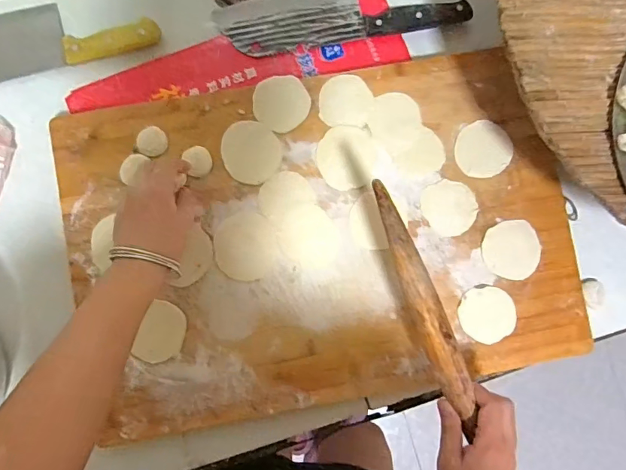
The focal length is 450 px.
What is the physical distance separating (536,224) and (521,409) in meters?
0.95

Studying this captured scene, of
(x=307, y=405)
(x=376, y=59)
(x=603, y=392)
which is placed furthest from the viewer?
(x=603, y=392)

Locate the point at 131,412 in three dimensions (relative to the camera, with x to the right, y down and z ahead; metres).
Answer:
(-0.197, 0.192, 0.483)

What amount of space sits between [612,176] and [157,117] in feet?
1.49

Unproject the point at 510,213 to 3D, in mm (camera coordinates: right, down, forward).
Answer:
(229, -25, 518)

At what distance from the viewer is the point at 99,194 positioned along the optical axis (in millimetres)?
504

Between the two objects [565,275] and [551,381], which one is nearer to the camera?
[565,275]

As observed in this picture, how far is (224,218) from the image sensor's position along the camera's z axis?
1.648ft

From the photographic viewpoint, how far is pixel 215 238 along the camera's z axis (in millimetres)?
501

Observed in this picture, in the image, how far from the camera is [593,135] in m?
0.38

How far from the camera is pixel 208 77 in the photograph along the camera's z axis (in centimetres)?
53.2

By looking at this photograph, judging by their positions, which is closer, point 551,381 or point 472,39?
point 472,39

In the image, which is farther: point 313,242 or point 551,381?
point 551,381

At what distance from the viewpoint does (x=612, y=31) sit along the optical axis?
1.275 feet

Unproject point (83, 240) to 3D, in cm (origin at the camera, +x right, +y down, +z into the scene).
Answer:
(-25.7, 0.6, 49.9)

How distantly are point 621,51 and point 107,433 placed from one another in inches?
24.48

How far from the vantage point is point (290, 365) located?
19.49 inches

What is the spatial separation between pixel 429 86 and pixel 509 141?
11.3 cm

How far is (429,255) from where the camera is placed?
20.08 inches

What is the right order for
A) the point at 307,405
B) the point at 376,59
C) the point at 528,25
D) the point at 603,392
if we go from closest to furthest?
the point at 528,25 < the point at 307,405 < the point at 376,59 < the point at 603,392

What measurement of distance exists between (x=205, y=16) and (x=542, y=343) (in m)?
0.56

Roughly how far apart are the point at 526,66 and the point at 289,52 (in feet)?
0.90

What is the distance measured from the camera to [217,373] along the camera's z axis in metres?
0.49
